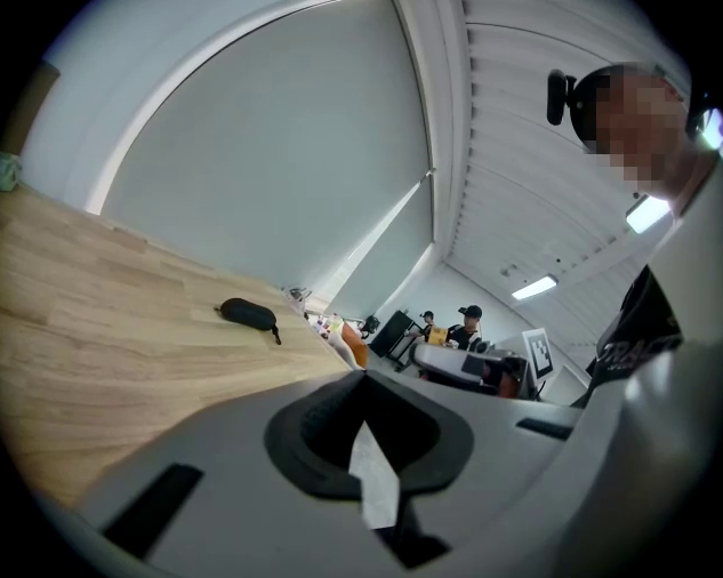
Query: From the point at 209,323, how far is the point at 304,279?
A) 2.17m
B) 1.05m
C) 0.51m
Result: B
Query: What distance separates the point at 281,324 from the camera?
A) 2.15m
B) 0.58m
C) 1.11m
Result: B
Query: Give me the range from the camera to the point at 304,279.
A) 0.37m
B) 1.35m
C) 0.88m
D) 0.57m
Result: B
Query: How far does the point at 474,197 lie from the point of view of this shot?
A) 3.69m
B) 7.02m
C) 1.94m
Result: C
